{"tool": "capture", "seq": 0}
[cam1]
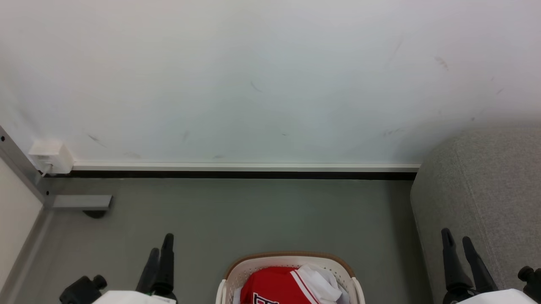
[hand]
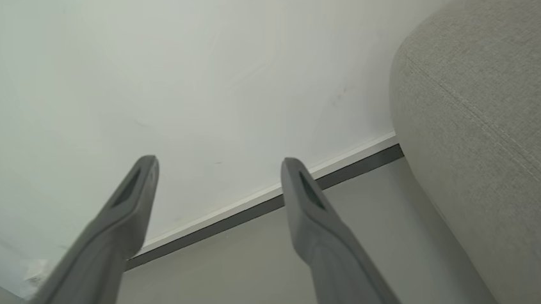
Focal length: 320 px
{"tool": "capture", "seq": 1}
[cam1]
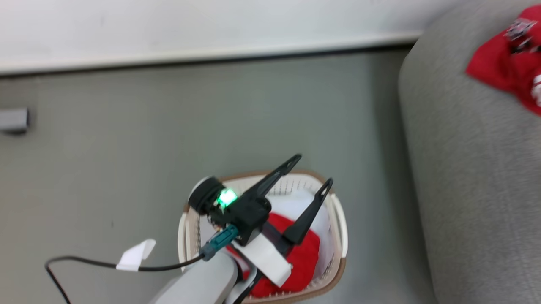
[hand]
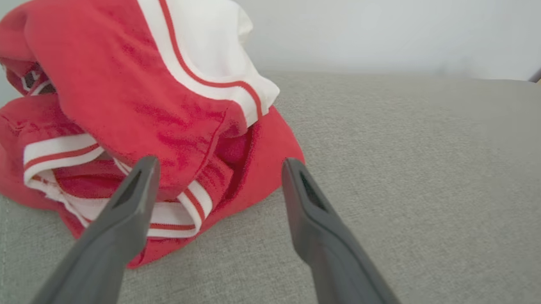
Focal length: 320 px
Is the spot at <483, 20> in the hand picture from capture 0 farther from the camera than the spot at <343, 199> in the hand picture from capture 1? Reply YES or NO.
YES
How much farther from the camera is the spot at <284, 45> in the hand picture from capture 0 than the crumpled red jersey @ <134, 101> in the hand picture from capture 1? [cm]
42.2 centimeters
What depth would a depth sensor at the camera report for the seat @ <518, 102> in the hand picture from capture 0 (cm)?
26.1 centimeters
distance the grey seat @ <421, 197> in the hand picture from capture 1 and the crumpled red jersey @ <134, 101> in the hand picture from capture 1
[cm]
22.3 centimeters
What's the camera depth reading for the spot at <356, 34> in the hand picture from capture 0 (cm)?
54.9 centimeters
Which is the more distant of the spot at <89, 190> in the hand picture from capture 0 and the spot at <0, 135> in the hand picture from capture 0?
The spot at <89, 190> in the hand picture from capture 0
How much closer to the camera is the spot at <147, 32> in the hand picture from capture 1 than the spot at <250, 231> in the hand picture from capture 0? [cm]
65.4 centimeters
